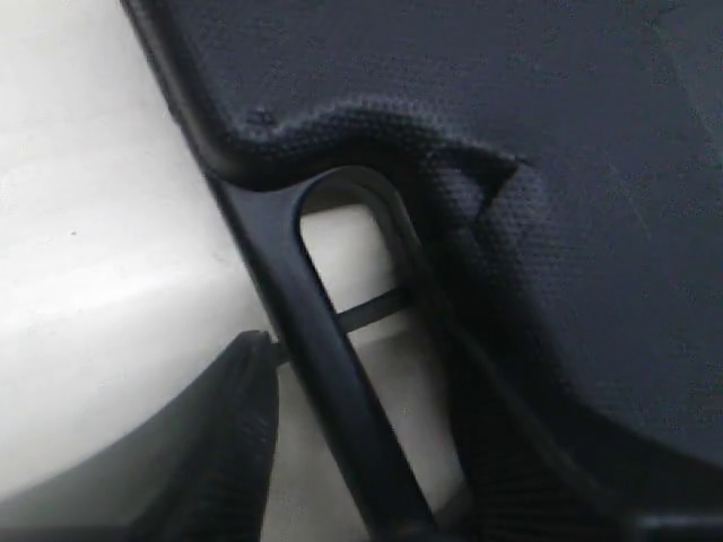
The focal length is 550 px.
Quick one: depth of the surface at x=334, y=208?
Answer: 17.5 cm.
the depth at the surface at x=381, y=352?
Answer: 16.9 cm.
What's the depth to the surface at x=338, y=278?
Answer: 17.2 cm.
